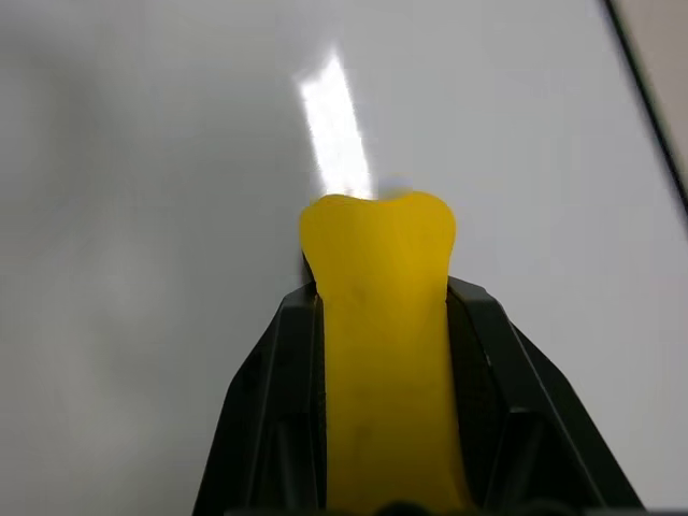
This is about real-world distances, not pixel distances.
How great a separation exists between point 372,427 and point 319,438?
1.7 cm

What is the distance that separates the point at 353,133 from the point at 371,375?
0.236 ft

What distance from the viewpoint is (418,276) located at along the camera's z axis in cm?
8.7

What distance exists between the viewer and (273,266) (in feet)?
0.369

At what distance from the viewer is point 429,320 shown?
0.085m

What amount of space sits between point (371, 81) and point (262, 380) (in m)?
0.095

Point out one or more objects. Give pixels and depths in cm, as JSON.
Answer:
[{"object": "eraser", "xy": [377, 356], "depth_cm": 8.2}]

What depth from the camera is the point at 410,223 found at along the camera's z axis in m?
0.091

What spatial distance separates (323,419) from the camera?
7.0 cm

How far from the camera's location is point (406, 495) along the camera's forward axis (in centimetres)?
7.5

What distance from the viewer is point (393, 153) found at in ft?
0.407

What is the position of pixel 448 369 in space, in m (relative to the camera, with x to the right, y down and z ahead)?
(0.021, 0.022, 0.082)

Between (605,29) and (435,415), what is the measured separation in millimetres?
144

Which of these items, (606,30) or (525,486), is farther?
(606,30)

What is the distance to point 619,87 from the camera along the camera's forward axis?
0.141 metres

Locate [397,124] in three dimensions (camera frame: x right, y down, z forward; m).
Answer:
(0.017, -0.040, 0.125)

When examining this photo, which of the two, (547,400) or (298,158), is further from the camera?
(298,158)

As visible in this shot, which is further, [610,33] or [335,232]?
[610,33]
